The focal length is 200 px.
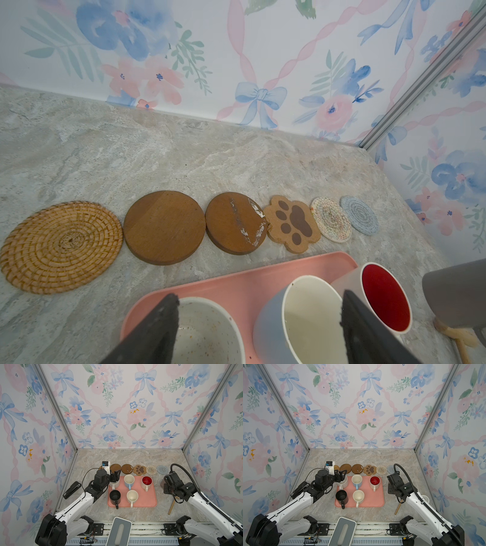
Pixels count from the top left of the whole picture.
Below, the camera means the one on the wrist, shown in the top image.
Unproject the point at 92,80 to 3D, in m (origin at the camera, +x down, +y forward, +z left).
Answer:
(-0.179, 0.411, 0.283)

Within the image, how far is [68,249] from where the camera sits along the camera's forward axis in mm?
248

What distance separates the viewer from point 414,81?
62.1 cm

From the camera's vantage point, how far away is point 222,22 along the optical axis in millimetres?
393

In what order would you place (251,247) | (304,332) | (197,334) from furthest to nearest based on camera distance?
(251,247) > (304,332) > (197,334)

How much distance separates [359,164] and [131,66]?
0.657m

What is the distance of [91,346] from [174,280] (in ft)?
0.293

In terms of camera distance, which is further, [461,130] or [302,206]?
[461,130]

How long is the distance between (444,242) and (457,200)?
12.0 cm

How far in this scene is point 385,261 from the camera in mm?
410

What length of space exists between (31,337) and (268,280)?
0.253m

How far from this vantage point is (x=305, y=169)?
0.513m

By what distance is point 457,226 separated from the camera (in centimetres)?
53.8

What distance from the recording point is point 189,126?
17.97 inches

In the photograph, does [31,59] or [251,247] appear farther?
[31,59]

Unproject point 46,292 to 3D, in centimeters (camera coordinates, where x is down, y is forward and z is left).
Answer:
(10.5, 22.1, 20.0)

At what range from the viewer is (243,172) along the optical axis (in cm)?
42.8

